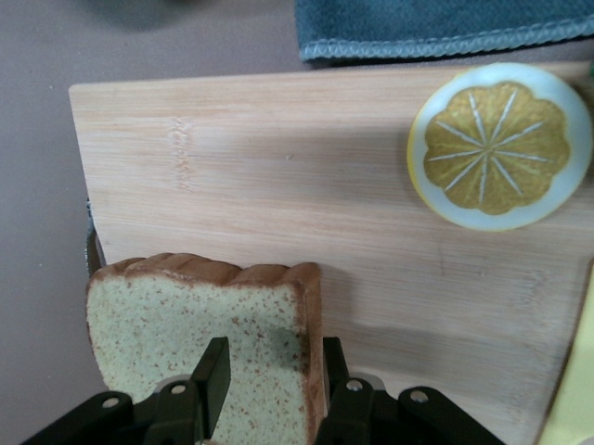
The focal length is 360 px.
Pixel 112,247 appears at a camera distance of 8.4 in.
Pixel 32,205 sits 9.5 in from the camera.
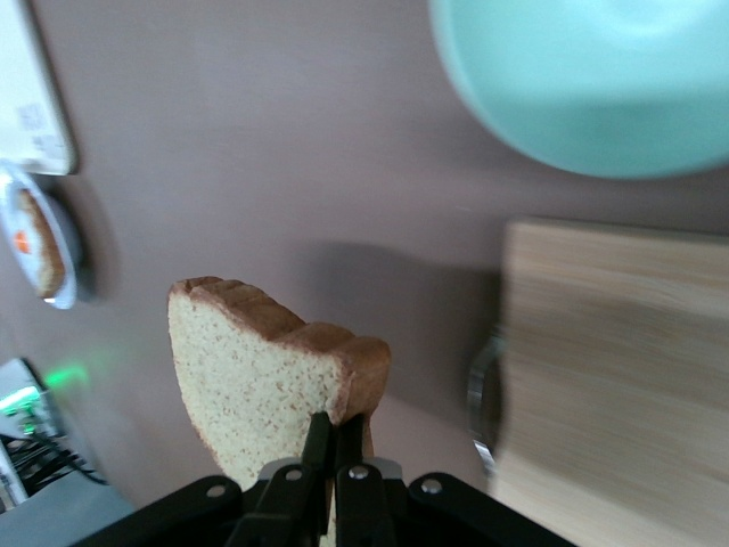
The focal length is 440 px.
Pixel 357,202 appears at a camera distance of 11.2 in.
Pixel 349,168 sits 11.0 in from the camera.
